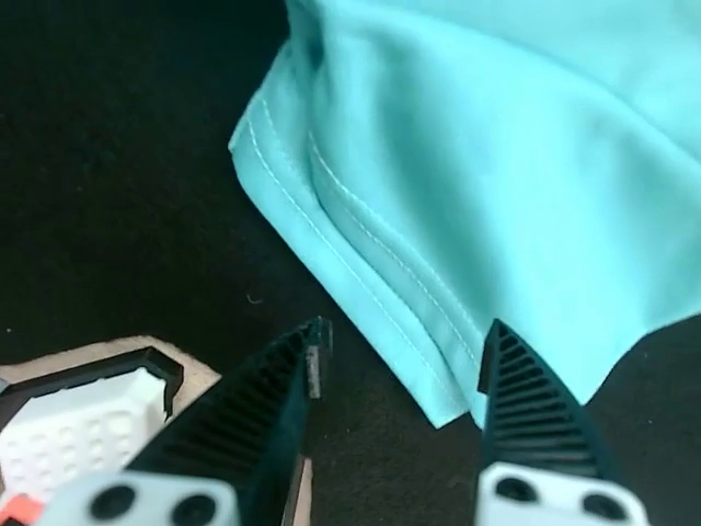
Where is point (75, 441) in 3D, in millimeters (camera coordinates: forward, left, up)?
(169, 91, -63)

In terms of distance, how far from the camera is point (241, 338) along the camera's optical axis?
6.76 inches

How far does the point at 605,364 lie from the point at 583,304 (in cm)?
2.4

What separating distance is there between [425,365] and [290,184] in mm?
76

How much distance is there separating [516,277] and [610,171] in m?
0.039

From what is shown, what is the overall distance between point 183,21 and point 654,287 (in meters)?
0.157

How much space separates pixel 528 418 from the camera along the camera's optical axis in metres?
0.092

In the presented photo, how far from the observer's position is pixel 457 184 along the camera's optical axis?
0.460ft

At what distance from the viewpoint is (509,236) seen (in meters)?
0.145

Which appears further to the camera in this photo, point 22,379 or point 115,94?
point 22,379

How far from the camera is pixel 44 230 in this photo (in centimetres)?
15.7

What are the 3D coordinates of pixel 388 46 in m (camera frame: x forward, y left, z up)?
(0.127, -0.011, 0.053)

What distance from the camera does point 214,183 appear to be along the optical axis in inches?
5.88

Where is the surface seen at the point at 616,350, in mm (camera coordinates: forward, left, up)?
(161, -88, -30)

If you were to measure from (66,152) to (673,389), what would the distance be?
0.214 m

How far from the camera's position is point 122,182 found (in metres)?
0.150

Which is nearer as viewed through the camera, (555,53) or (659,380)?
(555,53)

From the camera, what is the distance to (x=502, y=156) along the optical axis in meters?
0.137

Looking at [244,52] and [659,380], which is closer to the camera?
[244,52]

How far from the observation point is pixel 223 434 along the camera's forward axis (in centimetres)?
9.0

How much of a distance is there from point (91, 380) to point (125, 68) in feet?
0.356
